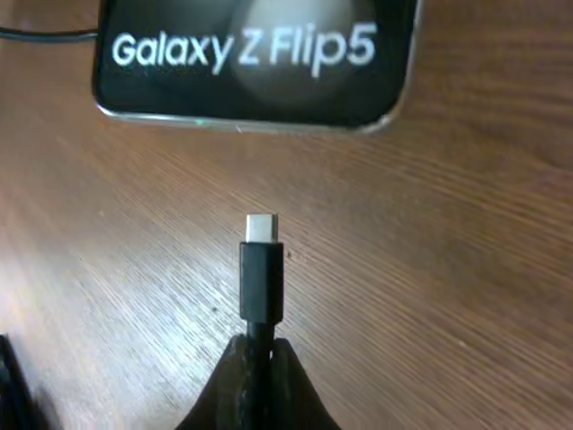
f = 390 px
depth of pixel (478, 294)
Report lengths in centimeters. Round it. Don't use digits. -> Thirteen centimetres
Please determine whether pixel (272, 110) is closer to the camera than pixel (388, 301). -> Yes
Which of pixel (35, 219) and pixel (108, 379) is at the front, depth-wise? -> Pixel (108, 379)
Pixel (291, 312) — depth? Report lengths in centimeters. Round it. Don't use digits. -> Eighteen centimetres
